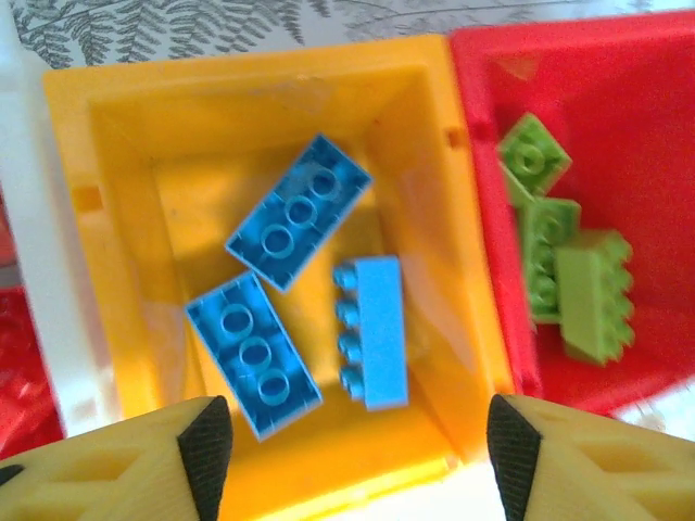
Point (x=520, y=186) or the yellow-orange rectangular plastic bin near (x=110, y=271): which one is farther away from the camera? Answer in a sentence. Of the pair point (x=520, y=186) and the yellow-orange rectangular plastic bin near (x=110, y=271), the one farther out is point (x=520, y=186).
Does the white plastic bin near (x=39, y=282) or point (x=487, y=257) sit farther from the camera? Answer in a sentence. Seen from the camera, of the white plastic bin near (x=39, y=282) and point (x=487, y=257) the further one is point (x=487, y=257).
